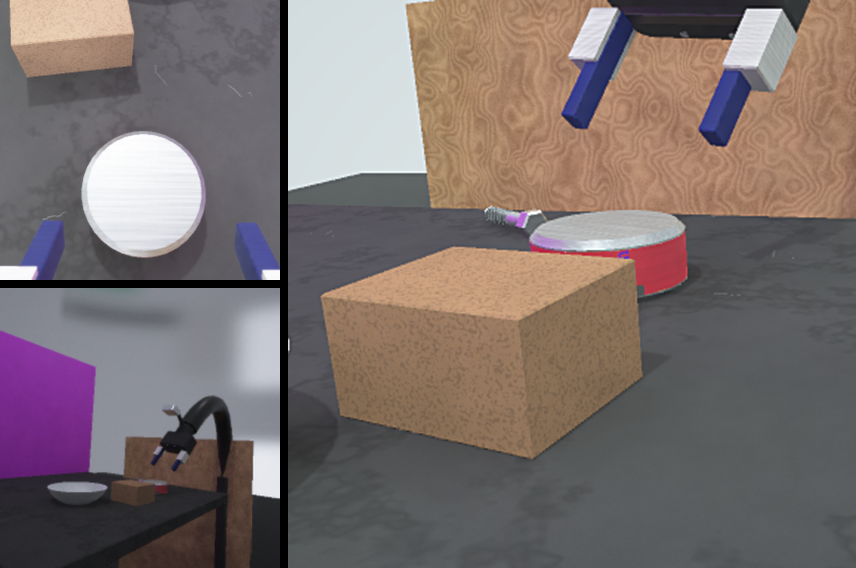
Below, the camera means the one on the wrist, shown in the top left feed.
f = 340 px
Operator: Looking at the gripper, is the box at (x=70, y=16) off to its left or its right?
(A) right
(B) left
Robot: B
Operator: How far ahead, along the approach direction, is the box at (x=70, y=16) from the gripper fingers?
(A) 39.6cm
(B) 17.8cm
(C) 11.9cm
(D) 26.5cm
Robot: C
